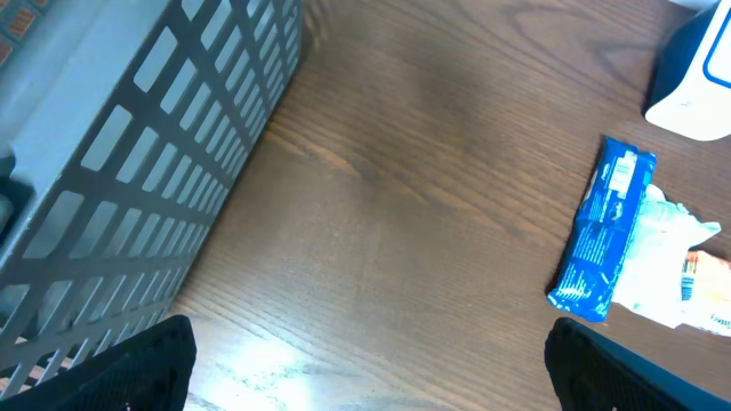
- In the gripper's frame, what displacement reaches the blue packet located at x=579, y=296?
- right: 20.9 cm, down: 16.7 cm and forward: 21.7 cm
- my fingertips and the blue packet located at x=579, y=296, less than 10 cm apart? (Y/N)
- N
